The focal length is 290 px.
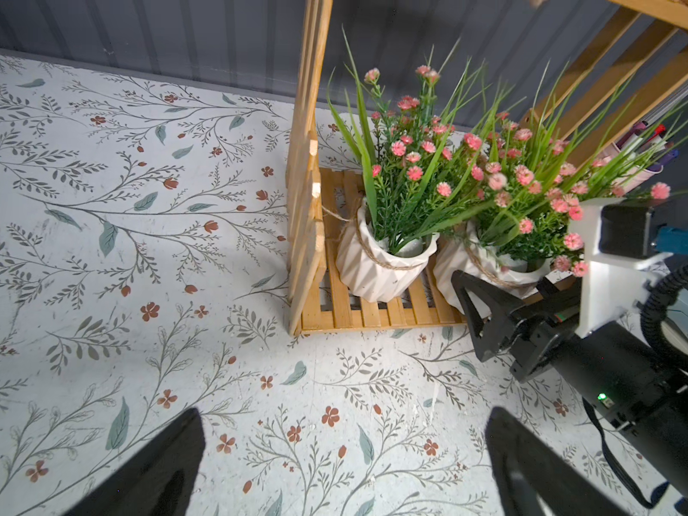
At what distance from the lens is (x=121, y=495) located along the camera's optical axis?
0.062 metres

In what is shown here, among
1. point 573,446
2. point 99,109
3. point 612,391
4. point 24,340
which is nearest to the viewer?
point 612,391

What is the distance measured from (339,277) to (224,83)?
0.383 meters

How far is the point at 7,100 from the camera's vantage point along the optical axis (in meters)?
0.339

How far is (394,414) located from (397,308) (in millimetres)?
101

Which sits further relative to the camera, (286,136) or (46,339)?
(286,136)

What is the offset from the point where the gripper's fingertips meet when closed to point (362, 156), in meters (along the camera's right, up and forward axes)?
(0.015, 0.126, 0.134)

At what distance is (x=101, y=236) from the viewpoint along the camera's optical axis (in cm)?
29.7

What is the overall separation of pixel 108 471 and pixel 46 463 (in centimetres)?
4.3

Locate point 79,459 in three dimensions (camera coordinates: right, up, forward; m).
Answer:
(-0.201, -0.144, 0.219)

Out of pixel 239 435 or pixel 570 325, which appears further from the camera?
pixel 239 435

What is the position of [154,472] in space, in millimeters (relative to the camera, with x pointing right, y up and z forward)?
(-47, -50, 72)

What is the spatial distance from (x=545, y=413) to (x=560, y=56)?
1.857 ft

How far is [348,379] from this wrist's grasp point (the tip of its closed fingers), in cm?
21.2

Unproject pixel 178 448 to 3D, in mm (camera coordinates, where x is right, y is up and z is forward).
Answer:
(-47, -50, 82)

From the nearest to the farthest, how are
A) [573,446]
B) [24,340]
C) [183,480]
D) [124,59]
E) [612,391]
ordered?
[183,480], [612,391], [24,340], [573,446], [124,59]

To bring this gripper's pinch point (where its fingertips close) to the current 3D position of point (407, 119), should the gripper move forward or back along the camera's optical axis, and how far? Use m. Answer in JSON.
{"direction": "forward", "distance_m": 0.124}

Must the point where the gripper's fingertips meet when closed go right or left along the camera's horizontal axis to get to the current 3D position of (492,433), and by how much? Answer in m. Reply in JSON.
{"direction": "right", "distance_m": 0.047}

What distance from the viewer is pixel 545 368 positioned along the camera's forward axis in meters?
0.256

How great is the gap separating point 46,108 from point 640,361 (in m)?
0.637

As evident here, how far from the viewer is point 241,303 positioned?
11.94 inches

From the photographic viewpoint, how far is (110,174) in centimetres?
33.2

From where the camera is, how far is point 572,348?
22.9cm

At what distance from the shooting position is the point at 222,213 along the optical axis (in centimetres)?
34.7

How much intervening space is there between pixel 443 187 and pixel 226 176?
279 millimetres

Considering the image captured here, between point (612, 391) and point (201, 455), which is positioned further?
point (612, 391)

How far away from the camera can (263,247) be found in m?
0.340
